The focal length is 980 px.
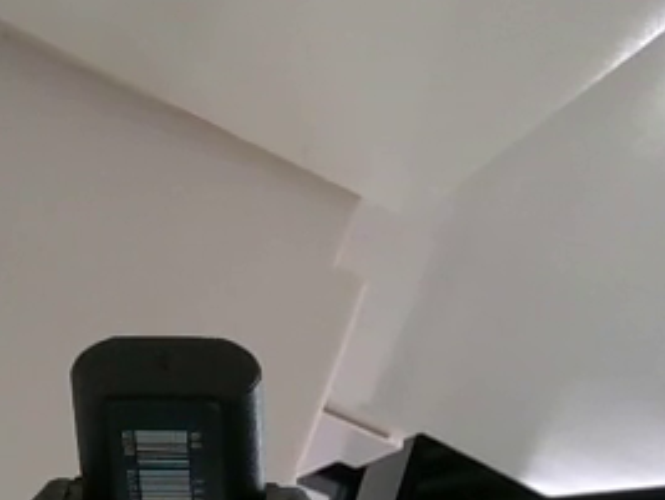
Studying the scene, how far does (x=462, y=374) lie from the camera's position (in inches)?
54.03

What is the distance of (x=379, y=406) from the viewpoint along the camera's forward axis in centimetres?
163.3

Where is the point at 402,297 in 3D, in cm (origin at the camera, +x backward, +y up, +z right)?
(-122.0, -6.1, 8.3)

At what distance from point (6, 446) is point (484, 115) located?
47.2cm

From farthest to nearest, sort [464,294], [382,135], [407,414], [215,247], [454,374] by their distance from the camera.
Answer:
[407,414] > [454,374] > [464,294] > [215,247] > [382,135]

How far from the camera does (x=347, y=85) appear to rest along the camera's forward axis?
0.81 metres

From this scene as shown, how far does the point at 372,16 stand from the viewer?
72.5 centimetres

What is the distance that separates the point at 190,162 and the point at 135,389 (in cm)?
81.6

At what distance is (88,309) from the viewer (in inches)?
33.55

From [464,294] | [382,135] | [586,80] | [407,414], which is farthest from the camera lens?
[407,414]

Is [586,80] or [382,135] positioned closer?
[586,80]

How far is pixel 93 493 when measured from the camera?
13.1 cm

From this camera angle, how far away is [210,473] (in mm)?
128

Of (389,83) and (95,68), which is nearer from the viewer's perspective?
(389,83)

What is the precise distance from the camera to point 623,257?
0.98 m

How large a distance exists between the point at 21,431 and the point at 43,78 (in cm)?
32.9

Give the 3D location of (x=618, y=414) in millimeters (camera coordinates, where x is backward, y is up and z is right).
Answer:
(-1311, -219, 374)

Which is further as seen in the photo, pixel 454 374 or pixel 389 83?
pixel 454 374

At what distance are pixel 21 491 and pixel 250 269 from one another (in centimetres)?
29.2

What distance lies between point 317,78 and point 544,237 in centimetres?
31.2

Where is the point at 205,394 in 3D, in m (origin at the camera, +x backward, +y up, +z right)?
(-0.123, -0.018, -0.016)

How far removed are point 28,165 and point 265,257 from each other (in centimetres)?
23.2

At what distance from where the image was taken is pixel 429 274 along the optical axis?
1.14 m
